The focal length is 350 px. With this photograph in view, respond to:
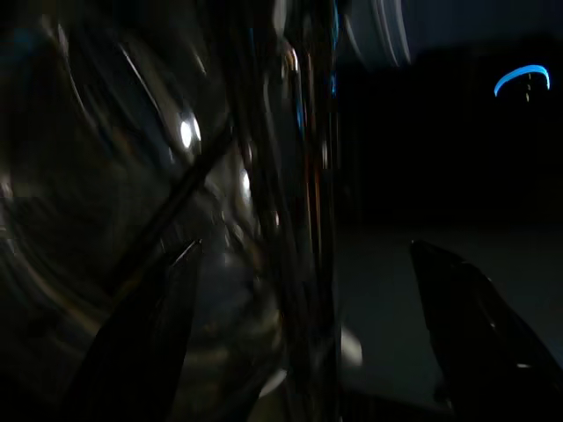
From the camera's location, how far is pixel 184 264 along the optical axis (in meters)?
0.080

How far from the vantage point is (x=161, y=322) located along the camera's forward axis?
7.7 cm

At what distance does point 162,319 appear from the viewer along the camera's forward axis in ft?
0.252
